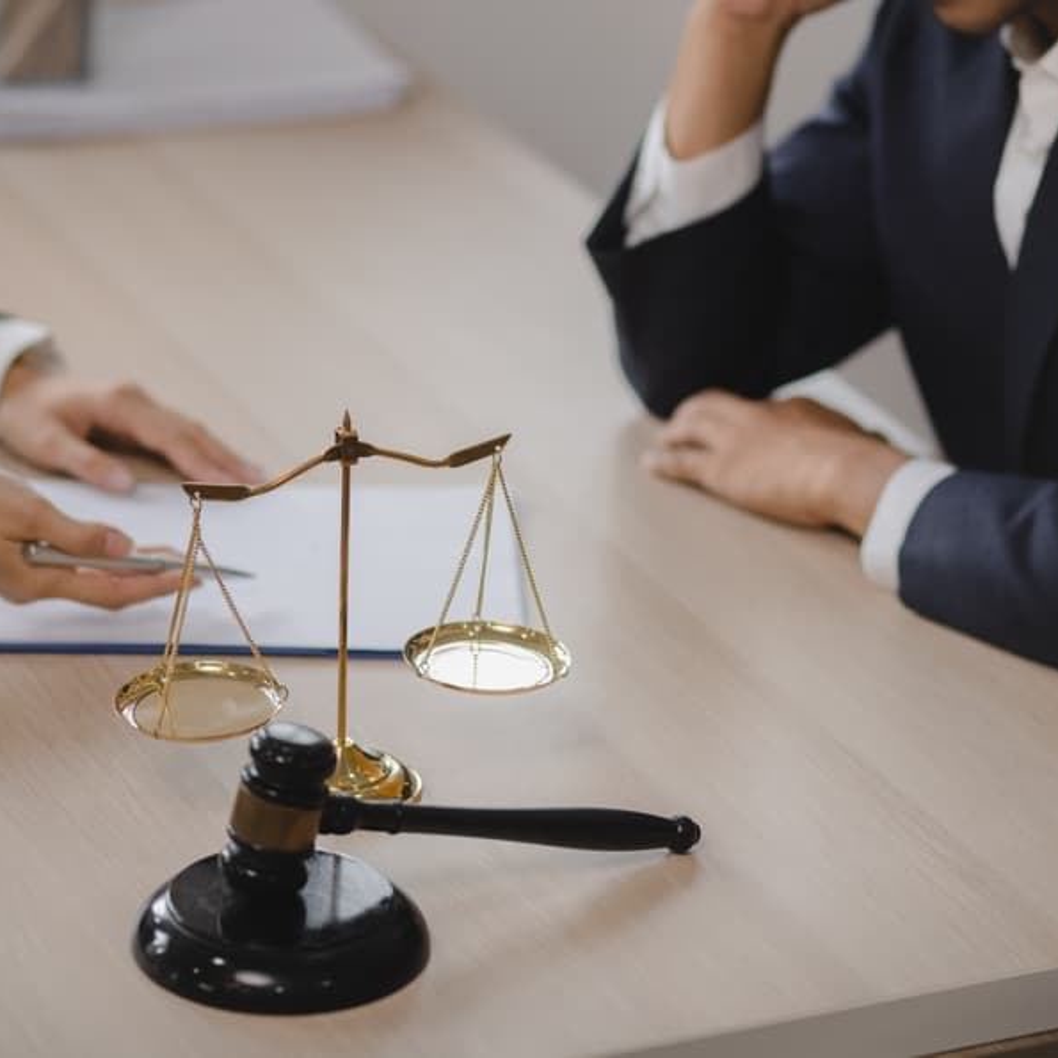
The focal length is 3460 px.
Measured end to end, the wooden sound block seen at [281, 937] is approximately 0.11 m.
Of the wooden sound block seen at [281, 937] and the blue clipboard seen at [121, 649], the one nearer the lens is the wooden sound block.
